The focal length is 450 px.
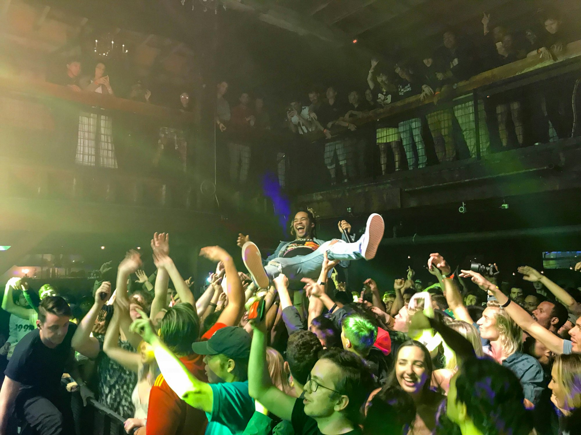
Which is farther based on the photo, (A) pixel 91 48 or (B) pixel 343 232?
(A) pixel 91 48

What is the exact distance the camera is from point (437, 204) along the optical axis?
20.7 ft

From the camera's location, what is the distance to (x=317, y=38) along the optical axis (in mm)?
8656

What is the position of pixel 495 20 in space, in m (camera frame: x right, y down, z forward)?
(3.29, -3.17, 7.16)

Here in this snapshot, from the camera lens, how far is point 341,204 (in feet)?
24.4

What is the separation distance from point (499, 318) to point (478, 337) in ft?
0.67

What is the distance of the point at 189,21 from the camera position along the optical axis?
7898 millimetres

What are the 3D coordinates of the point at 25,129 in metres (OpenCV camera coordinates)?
(-4.05, -1.35, 6.81)

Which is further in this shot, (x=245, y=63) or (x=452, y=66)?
(x=245, y=63)

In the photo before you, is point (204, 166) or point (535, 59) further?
point (204, 166)

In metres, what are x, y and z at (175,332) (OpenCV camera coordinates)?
(-0.54, 0.54, 2.09)

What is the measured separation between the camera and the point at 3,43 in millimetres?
7641

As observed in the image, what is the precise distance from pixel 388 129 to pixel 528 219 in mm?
2542

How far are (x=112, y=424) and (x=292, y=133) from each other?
6702 mm

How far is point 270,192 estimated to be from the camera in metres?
8.58

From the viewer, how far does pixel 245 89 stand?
955 cm

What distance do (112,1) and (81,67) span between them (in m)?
1.25

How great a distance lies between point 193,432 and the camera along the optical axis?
6.77ft

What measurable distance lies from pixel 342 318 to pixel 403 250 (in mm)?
5944

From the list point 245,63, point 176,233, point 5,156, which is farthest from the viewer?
point 245,63

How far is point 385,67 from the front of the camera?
26.6ft

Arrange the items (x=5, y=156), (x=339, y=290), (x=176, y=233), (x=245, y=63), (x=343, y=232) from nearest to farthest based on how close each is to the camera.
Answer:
(x=343, y=232)
(x=339, y=290)
(x=5, y=156)
(x=176, y=233)
(x=245, y=63)

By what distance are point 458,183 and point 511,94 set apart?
1.32 meters
